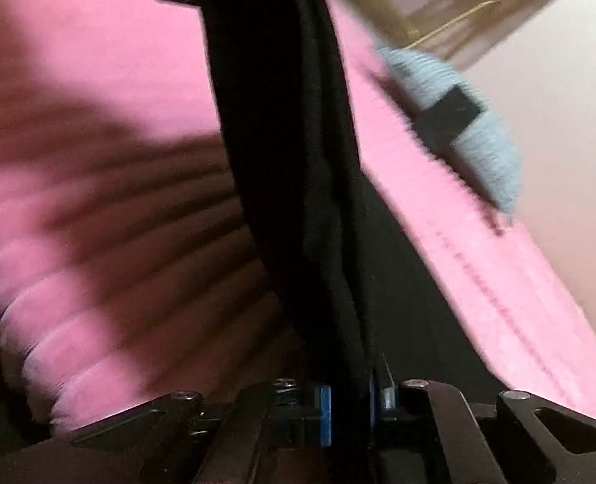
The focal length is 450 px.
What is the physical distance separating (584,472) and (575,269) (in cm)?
157.6

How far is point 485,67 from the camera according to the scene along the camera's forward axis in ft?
4.503

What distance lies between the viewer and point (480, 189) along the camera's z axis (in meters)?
0.831

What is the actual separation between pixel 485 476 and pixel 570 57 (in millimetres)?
1598

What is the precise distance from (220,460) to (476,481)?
0.040m

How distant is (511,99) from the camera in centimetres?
135.7

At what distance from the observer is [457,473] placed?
0.060m

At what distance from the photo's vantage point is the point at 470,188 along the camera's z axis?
33.29 inches

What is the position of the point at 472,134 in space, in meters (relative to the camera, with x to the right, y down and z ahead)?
(0.326, -0.206, 0.800)

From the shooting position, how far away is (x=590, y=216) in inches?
51.36

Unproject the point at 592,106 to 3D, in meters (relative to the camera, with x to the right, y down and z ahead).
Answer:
(0.960, -0.460, 1.235)

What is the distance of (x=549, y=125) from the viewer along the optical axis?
1.317 m

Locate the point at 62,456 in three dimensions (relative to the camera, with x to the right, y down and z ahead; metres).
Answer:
(-0.040, 0.035, 0.063)

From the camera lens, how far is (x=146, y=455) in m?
0.067

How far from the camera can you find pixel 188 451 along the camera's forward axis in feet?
0.245

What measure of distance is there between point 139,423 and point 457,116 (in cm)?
80.4
